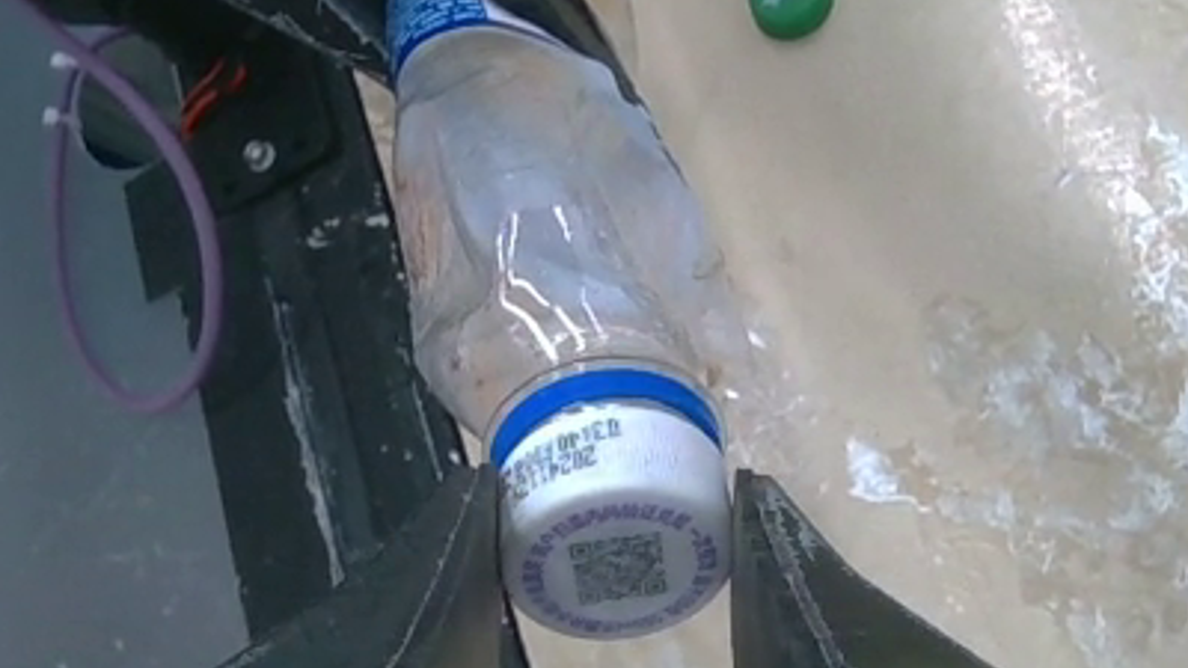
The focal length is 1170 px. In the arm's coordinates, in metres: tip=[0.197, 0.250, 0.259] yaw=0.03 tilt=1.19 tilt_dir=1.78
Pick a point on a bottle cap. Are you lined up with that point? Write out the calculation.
Bottle cap: at (613, 535)
Spot straight below the gripper: (621, 499)
Gap right in the picture ≈ 0.005 m
Gap up in the picture ≈ -0.006 m
Picture right, in the arm's axes = (cos(yaw), sin(yaw)) = (cos(0.03), sin(0.03)) = (1.000, 0.030)
Picture up, in the arm's axes = (-sin(yaw), cos(yaw)) = (-0.030, 1.000)
Move = gap right × picture right + gap up × picture up = 0.005 × (1.000, 0.030) + (-0.006) × (-0.030, 1.000) = (0.005, -0.006) m
Goal = tip + move = (0.197, 0.250) + (0.005, -0.006) = (0.202, 0.244) m
Distance to move = √(0.005² + (-0.006)²) = 0.008 m
Lined up (within 0.02 m)? 0.008 < 0.02, so yes
